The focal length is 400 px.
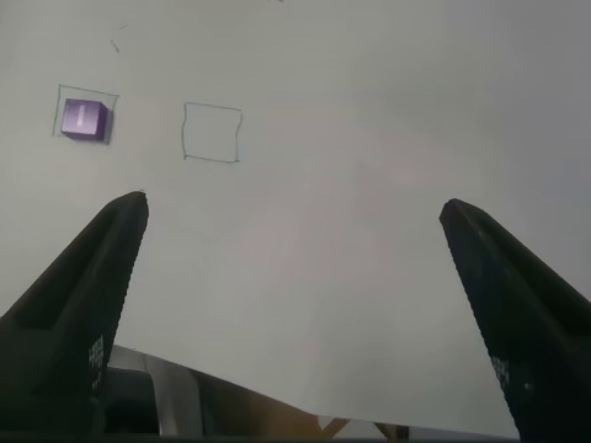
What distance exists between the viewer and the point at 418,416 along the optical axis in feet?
1.092

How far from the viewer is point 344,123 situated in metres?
0.351

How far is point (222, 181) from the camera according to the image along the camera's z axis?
337mm

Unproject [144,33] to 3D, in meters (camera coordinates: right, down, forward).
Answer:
(-0.133, -0.165, 0.342)

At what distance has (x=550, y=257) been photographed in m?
0.355

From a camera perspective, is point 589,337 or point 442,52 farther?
point 442,52

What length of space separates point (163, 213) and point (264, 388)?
0.167 meters

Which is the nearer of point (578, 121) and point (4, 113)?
point (4, 113)

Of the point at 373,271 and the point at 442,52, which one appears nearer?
the point at 373,271

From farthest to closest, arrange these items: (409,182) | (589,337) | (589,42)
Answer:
(589,42), (409,182), (589,337)

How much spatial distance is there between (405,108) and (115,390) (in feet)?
2.429

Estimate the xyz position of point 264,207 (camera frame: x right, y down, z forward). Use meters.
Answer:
(-0.027, -0.012, 0.338)

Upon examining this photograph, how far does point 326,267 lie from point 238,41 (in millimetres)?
212

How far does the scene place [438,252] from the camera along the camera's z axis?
1.142 feet

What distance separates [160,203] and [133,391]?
23.28 inches

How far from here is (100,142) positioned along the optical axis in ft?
1.080

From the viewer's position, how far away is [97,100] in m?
0.332

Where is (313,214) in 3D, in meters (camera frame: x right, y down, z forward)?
(0.014, -0.006, 0.342)

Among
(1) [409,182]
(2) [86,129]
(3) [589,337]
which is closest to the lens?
(3) [589,337]

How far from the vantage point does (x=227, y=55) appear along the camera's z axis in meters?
0.347

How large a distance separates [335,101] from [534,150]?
17.9 centimetres

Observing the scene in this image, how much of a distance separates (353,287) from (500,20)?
275 mm

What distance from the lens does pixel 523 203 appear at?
1.176 ft
